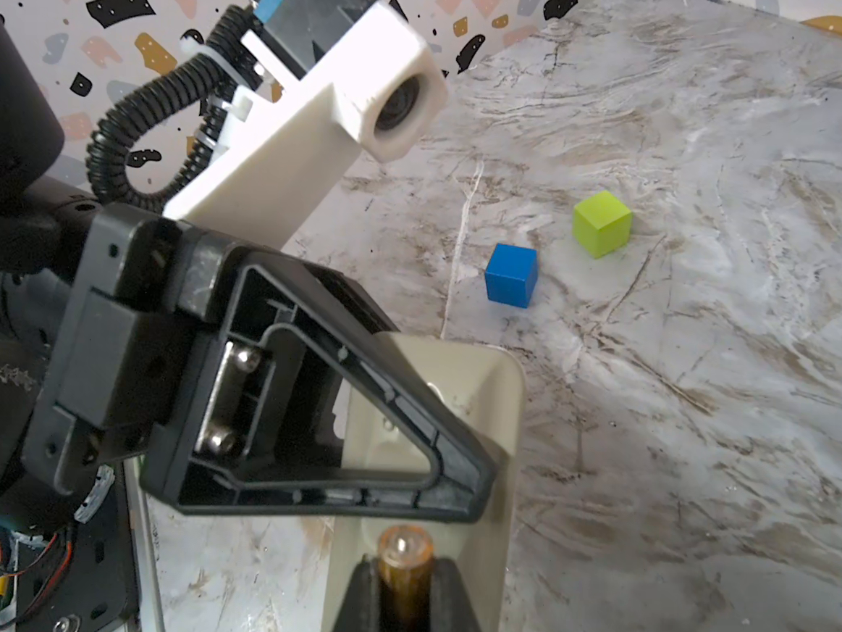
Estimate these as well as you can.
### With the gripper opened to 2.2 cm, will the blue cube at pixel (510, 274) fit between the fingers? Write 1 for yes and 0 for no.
0

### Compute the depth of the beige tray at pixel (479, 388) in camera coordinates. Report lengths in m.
That's 0.127 m.

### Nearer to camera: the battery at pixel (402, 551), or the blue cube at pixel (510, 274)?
I'd say the battery.

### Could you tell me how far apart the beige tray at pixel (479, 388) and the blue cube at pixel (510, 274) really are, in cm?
22.8 cm or so.

